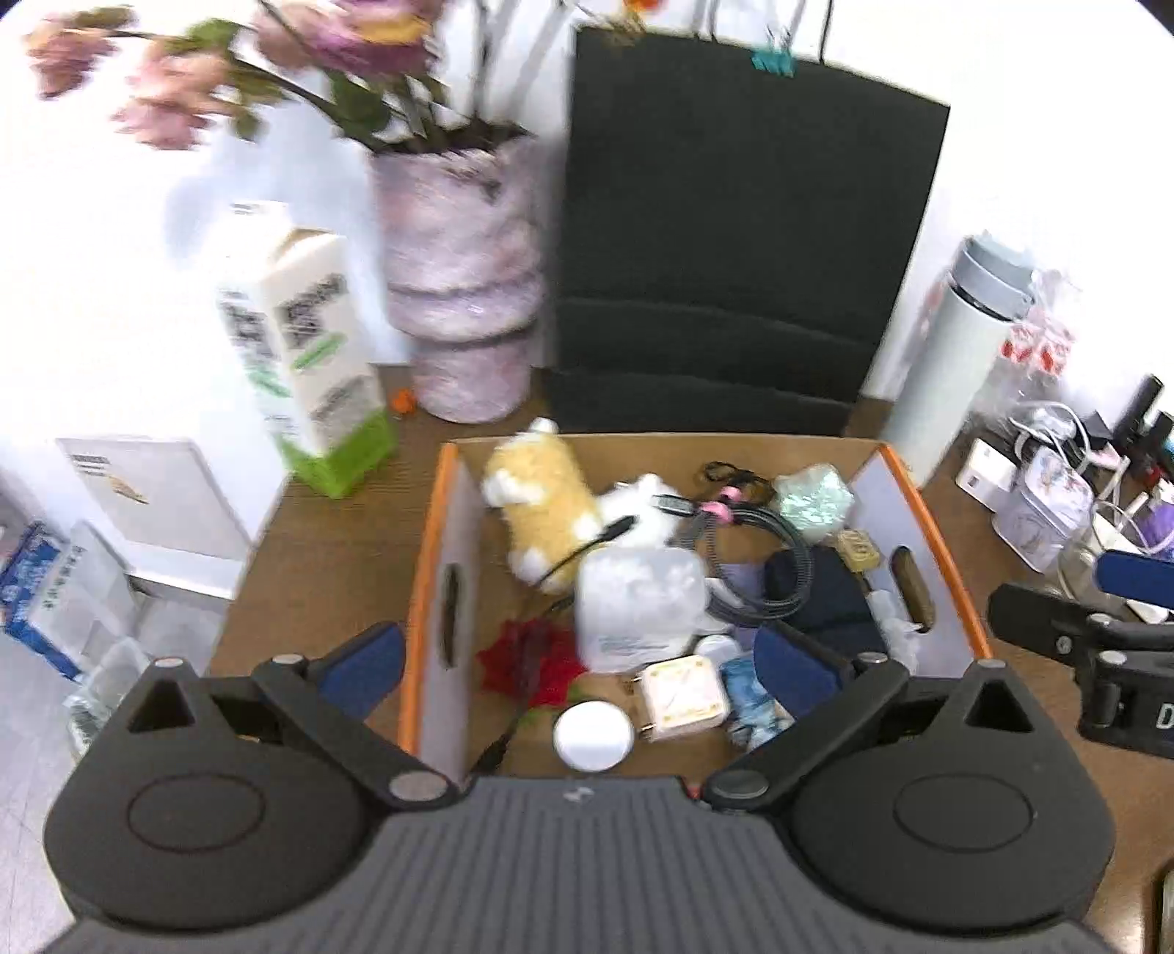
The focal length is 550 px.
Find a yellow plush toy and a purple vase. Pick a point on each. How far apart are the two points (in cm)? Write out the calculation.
Yellow plush toy: at (536, 481), depth: about 32.0 cm
Purple vase: at (462, 260), depth: about 34.6 cm
Difference across the image: about 16.2 cm
Depth difference = 34.6 - 32.0 = 2.6 cm
Straight-line distance = sqrt(difference across the image^2 + depth difference^2) = sqrt(16.2^2 + 2.6^2) = 16.4 cm
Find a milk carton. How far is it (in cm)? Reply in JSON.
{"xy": [287, 310], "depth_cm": 29.1}
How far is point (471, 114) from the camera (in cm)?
27.4
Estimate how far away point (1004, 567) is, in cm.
37.9
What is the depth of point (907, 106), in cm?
23.7
